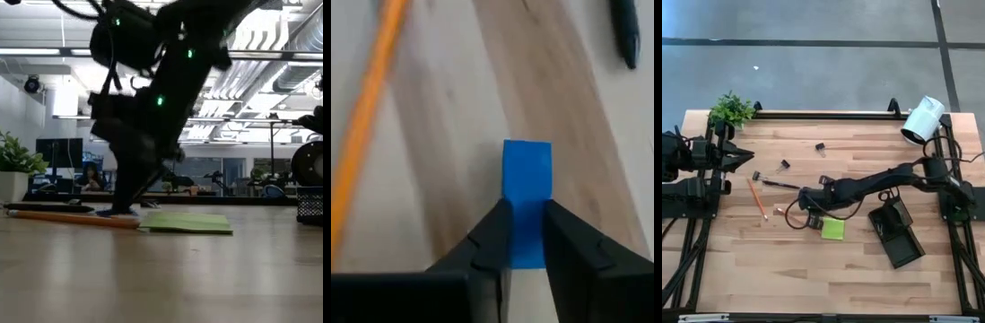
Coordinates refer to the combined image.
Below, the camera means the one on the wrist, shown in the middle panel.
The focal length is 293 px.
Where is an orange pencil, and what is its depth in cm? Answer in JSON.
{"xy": [356, 135], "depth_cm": 12.0}
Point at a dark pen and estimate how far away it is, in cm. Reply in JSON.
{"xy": [623, 36], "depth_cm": 13.2}
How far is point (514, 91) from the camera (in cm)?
12.9
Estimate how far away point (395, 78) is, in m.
0.126
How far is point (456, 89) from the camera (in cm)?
12.8
